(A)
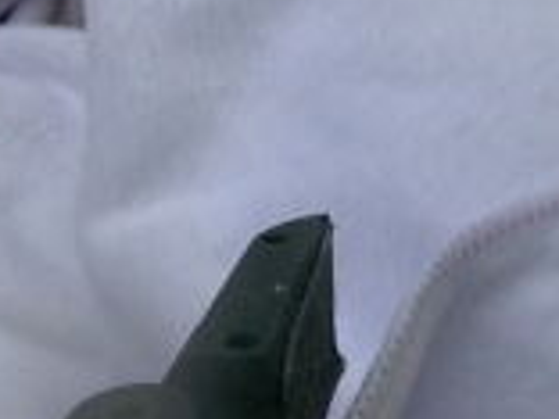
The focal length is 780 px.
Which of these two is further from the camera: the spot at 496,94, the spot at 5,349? The spot at 5,349 is more distant.
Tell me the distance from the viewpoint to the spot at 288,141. Its depth is about 182 millimetres.
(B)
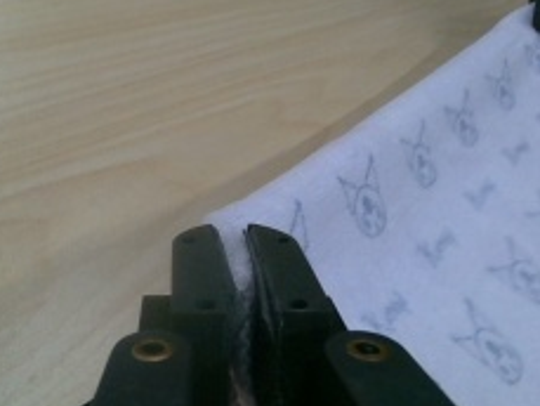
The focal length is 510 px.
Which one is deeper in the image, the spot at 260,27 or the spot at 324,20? The spot at 324,20, by depth.
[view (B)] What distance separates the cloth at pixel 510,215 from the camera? It's roughly 247 millimetres from the lens.
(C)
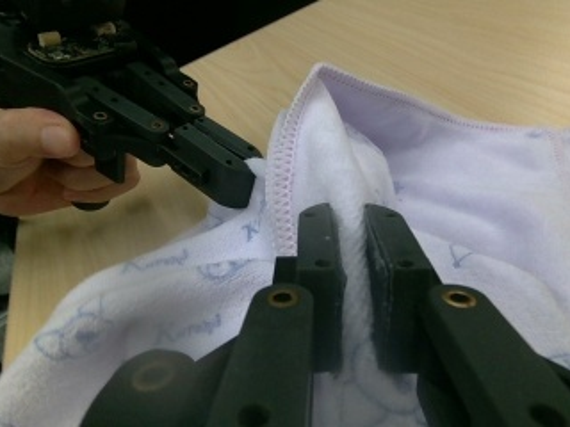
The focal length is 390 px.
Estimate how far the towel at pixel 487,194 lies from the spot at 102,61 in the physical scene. Close to 196 millimetres.
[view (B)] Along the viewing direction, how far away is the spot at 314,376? It's roughly 77 millimetres from the lens.
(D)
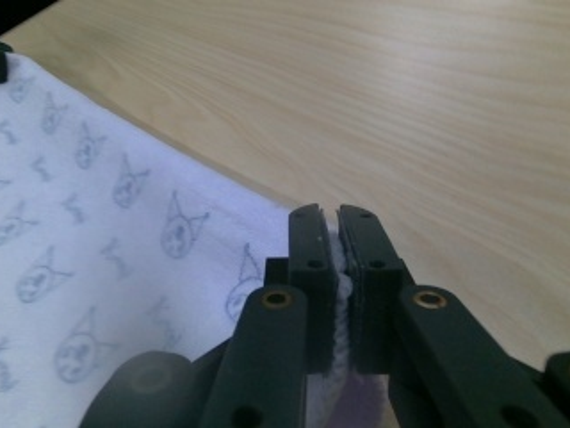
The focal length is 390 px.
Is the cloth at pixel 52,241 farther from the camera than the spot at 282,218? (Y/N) Y.
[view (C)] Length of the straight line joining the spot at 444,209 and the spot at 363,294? Straight line: 110 millimetres.
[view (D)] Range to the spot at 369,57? 222 millimetres from the camera.
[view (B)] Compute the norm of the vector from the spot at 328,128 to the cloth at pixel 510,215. Around 89 millimetres, point to point.
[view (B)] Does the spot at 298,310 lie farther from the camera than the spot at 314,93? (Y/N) N.
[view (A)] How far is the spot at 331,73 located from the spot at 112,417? Roughly 130 millimetres.
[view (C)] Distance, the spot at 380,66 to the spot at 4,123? Straight line: 265 millimetres.
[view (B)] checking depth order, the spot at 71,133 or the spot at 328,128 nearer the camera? The spot at 71,133 is nearer the lens.
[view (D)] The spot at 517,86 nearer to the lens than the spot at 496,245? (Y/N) N.
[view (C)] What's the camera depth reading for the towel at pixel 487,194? Roughly 172 millimetres from the viewpoint.
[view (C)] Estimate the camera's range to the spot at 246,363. 55 millimetres or so.
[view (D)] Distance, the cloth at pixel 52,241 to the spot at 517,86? Somewhere around 241 millimetres.
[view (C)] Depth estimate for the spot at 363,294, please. 90 millimetres.
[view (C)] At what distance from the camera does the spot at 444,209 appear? Roughly 181 millimetres from the viewpoint.
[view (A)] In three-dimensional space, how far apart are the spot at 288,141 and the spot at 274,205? My estimate is 17 millimetres.
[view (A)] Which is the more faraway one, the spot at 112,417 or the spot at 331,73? The spot at 331,73 is the more distant one.
